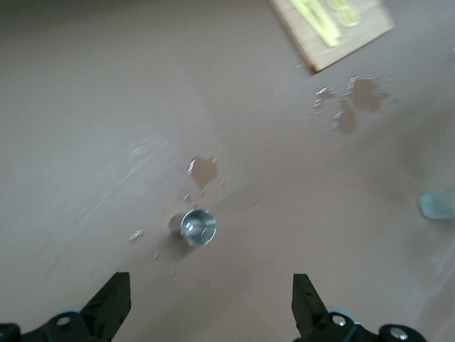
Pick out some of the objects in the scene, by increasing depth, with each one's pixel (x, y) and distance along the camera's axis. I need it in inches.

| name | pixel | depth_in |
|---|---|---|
| yellow-green plastic utensil | [312, 11] | 25.0 |
| clear glass cup | [434, 204] | 26.6 |
| wooden cutting board | [376, 20] | 28.5 |

